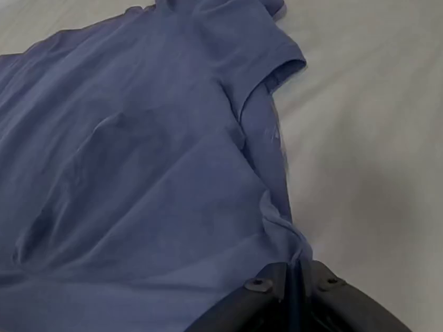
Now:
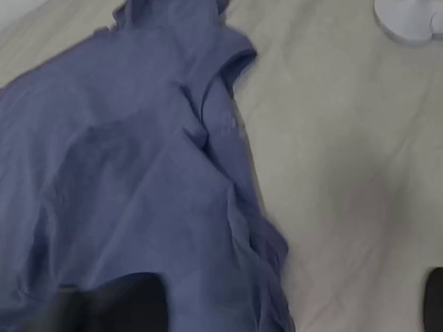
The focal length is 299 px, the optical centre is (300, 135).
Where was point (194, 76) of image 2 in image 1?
moved
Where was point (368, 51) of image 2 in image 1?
out of view
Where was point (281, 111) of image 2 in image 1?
out of view
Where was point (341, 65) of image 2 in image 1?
out of view
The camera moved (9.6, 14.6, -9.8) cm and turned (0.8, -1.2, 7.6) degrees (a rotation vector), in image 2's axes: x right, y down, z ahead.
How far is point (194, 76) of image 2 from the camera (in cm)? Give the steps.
Same point in image 1: it moved, so can't triangulate
Depth by eye: about 25.7 cm
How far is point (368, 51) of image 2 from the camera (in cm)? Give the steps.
Same point in image 1: out of view, so can't triangulate
Depth by eye: about 26.3 cm
